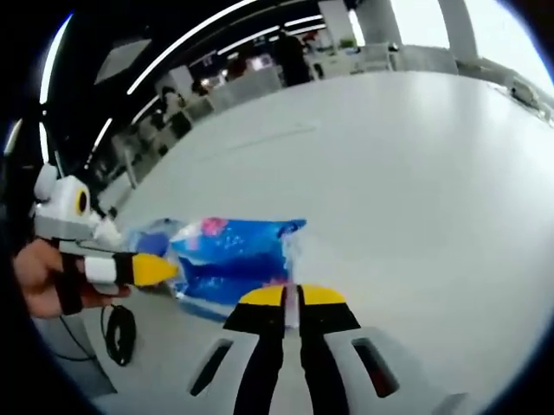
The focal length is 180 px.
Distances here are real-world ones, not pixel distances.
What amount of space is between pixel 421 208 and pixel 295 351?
16.8cm

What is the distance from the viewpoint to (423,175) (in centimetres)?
16.8

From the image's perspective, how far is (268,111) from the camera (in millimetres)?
541

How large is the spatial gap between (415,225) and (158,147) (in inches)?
184.69

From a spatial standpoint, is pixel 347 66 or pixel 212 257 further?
pixel 347 66

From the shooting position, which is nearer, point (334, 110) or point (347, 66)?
point (334, 110)

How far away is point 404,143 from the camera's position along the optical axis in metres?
0.22

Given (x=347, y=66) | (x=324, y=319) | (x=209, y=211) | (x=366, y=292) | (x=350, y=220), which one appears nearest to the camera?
(x=324, y=319)

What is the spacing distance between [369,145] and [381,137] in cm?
3.3

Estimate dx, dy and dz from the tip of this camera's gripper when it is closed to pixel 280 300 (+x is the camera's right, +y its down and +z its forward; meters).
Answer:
(-0.014, -0.005, -0.042)

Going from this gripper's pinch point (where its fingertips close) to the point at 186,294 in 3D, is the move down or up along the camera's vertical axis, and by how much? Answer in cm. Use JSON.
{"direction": "down", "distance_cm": 3.8}

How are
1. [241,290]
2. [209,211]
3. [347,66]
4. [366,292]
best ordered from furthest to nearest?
[347,66]
[209,211]
[241,290]
[366,292]

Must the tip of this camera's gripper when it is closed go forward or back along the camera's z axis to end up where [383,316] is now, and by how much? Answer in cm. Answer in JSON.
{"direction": "back", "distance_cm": 2.9}

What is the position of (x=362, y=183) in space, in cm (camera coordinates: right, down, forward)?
(8.7, -2.2, 19.4)

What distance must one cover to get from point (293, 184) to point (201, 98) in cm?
269.1

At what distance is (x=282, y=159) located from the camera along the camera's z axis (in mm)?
288

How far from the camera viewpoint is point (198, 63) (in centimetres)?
236.3

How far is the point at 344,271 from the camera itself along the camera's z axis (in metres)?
0.14

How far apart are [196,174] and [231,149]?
0.10 m

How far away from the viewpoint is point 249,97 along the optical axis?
0.92 m

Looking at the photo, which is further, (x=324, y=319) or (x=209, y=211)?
(x=209, y=211)

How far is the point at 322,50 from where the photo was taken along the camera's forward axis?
285.3 cm

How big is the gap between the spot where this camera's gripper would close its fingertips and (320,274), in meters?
0.02

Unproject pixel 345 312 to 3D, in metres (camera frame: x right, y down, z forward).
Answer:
(0.028, 0.051, 0.071)

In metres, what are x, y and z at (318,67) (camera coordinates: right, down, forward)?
(0.495, -2.061, 2.186)

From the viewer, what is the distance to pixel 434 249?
0.370 feet

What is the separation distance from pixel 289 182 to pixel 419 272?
0.18m
